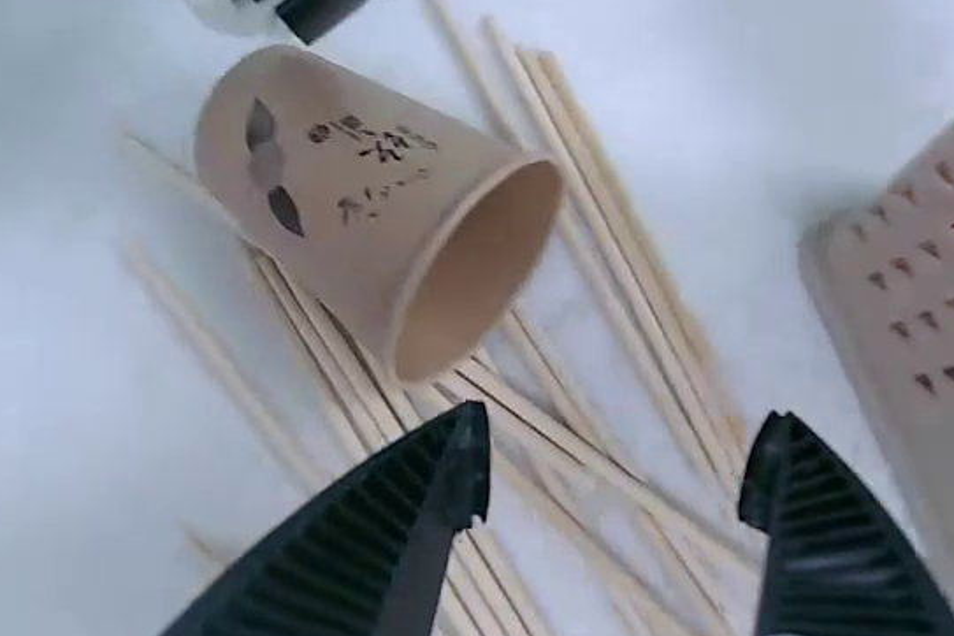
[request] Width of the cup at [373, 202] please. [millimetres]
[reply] About 55 mm across.
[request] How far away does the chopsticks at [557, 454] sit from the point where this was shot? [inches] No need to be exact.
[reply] 10 in from the camera.
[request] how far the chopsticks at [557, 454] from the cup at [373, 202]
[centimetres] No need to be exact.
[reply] Around 11 cm.
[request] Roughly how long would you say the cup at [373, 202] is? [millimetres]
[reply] Around 99 mm long.
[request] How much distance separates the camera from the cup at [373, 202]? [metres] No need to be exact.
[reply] Looks like 0.18 m.
